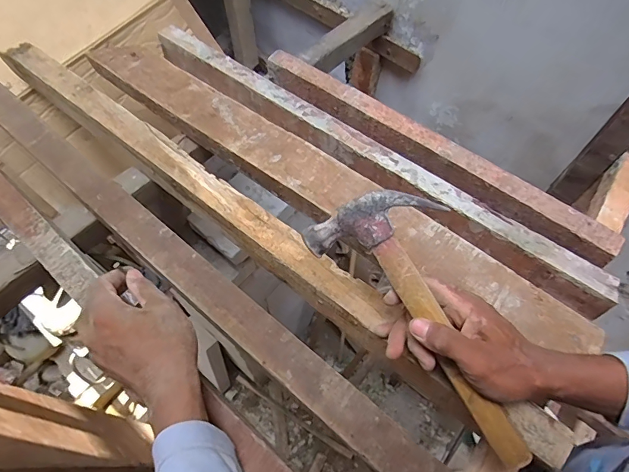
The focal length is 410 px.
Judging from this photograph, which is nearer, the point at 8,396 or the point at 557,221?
the point at 557,221

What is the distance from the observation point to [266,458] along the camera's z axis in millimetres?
371

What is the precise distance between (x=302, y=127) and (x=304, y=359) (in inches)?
13.56

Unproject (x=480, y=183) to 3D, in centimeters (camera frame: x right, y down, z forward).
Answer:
(22.1, -7.1, 54.4)

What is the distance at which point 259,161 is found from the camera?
563 millimetres

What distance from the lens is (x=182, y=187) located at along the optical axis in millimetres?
530

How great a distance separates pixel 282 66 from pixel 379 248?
424 mm

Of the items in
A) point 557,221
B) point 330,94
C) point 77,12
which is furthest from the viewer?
point 77,12

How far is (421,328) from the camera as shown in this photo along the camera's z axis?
35.9cm

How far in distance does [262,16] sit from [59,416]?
1370mm

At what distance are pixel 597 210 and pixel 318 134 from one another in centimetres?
42.1

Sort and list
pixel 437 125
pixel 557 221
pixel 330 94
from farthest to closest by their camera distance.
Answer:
1. pixel 437 125
2. pixel 330 94
3. pixel 557 221

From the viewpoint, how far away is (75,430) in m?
1.358

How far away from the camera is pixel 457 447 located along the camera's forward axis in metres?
0.429

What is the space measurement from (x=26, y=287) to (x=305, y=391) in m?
0.449

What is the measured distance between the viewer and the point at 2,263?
1.777 feet

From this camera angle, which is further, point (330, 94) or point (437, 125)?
point (437, 125)

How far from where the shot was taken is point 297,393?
40.0 cm

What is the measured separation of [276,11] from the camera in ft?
3.472

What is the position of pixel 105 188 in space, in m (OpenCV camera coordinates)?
(-0.266, -0.061, 0.527)

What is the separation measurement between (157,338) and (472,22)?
76.9cm

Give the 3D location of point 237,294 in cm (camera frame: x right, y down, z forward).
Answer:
(-8.3, 6.3, 45.0)

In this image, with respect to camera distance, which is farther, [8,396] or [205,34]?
[8,396]
